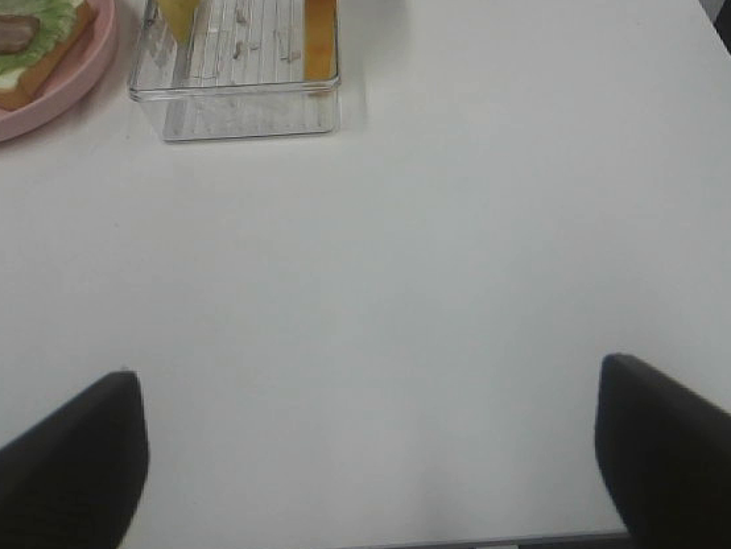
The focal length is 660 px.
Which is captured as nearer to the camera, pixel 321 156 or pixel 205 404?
pixel 205 404

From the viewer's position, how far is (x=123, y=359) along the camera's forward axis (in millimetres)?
356

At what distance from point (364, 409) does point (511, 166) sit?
18.4 centimetres

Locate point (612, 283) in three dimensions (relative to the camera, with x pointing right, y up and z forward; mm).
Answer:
(138, -5, 372)

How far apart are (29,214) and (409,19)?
30.3 cm

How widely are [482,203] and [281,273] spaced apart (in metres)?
0.13

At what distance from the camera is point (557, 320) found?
361 millimetres

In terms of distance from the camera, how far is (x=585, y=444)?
326 mm

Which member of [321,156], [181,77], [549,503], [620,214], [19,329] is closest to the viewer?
[549,503]

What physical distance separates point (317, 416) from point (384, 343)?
5.2 cm

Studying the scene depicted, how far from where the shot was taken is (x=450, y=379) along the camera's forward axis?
0.34m

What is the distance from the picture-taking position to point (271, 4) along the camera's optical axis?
517mm

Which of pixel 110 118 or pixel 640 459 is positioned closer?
pixel 640 459

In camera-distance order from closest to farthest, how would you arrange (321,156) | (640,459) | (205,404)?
(640,459) < (205,404) < (321,156)

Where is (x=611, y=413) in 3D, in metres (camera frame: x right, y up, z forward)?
(0.042, -0.024, 0.115)

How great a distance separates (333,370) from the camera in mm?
349

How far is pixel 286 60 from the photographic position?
1.577 ft

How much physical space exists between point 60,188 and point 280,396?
206mm

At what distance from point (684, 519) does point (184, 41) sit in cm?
47.7

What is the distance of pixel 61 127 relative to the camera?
44.9 centimetres

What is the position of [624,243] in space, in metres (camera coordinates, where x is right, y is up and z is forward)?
(0.151, 0.018, 0.386)

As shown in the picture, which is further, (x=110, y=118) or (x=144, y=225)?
(x=110, y=118)

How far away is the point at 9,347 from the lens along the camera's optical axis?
0.36m
